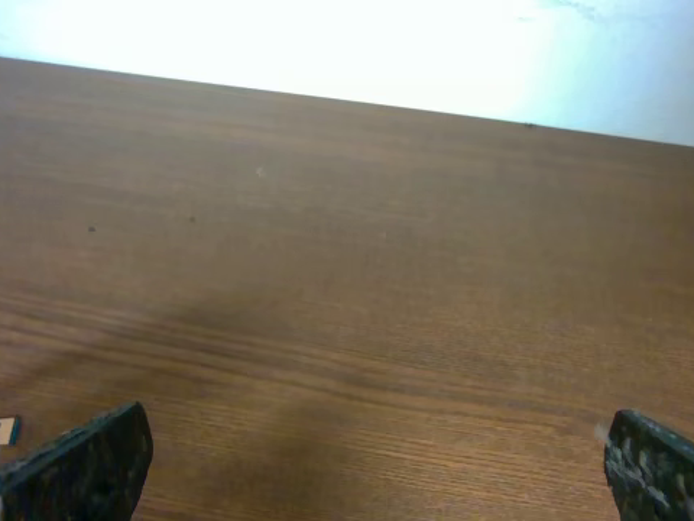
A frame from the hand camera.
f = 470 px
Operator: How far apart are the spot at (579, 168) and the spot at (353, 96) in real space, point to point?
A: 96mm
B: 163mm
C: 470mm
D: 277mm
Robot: D
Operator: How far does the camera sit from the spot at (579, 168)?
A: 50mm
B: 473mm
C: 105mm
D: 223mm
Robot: B
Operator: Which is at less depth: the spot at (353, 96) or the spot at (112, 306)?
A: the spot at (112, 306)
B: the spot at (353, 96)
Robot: A
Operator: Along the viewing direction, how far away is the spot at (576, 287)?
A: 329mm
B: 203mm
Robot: A
